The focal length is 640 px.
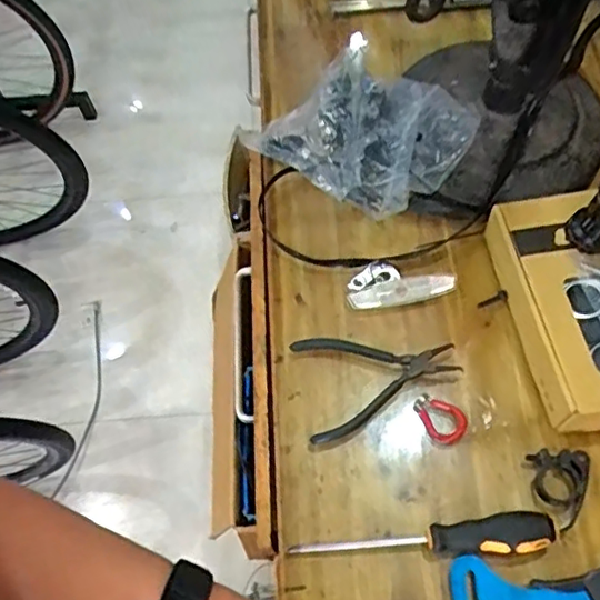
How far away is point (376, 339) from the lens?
2.177ft

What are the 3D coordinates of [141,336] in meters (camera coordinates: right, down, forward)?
(-0.382, 0.087, 1.545)

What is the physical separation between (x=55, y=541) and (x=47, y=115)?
167.7 centimetres

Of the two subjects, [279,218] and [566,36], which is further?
[279,218]

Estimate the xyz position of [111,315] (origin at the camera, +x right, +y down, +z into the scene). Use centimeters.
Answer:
(-46.2, 3.7, 157.0)

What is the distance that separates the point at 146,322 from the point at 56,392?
26.0cm

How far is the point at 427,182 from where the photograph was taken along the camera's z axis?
0.709 m

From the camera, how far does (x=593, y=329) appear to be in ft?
1.969

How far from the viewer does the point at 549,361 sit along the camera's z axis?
0.604m

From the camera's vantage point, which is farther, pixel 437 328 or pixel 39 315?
pixel 39 315

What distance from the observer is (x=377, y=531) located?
56.8 centimetres

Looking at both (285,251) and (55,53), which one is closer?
(285,251)

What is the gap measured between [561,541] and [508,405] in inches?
4.99

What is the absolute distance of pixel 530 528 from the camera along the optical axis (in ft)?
1.760

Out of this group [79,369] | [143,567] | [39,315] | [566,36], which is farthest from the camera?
[79,369]

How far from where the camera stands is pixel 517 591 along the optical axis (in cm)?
53.3

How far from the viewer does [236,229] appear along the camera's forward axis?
4.639 feet

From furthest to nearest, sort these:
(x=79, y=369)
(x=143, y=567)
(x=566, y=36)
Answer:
(x=79, y=369)
(x=566, y=36)
(x=143, y=567)

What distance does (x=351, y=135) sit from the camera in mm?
729

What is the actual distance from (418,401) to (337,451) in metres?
0.091

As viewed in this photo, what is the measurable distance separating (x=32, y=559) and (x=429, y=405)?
383 millimetres

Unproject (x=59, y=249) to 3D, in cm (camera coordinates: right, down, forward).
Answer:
(-61.4, -12.9, 163.2)

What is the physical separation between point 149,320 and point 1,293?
42.4 cm
